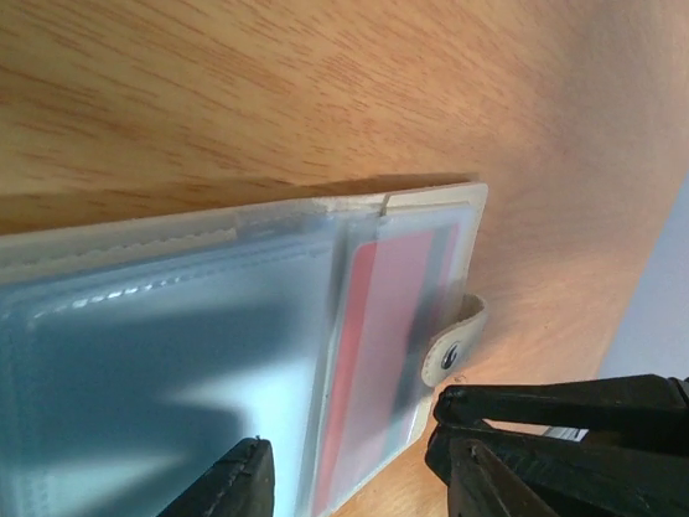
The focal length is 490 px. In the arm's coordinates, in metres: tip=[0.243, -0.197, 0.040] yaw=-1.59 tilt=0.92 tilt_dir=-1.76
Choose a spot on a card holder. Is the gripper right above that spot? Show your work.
Card holder: at (134, 346)
Going straight down, the gripper lands at: (279, 410)
Offset right in the image ≈ -0.025 m
Offset up in the image ≈ 0.035 m
Image right, in the arm's axes = (cos(yaw), sin(yaw)) = (cos(-1.59), sin(-1.59)) = (-0.019, -1.000)
Image up, in the arm's axes = (-sin(yaw), cos(yaw)) = (1.000, -0.019)
Move = offset right × image right + offset up × image up = -0.025 × (-0.019, -1.000) + 0.035 × (1.000, -0.019) = (0.035, 0.024) m
Goal = tip + move = (0.243, -0.197) + (0.035, 0.024) = (0.278, -0.173) m
Distance to move = √(0.035² + 0.024²) = 0.042 m
Lined up (within 0.02 m)? 0.042 ≥ 0.02, so no
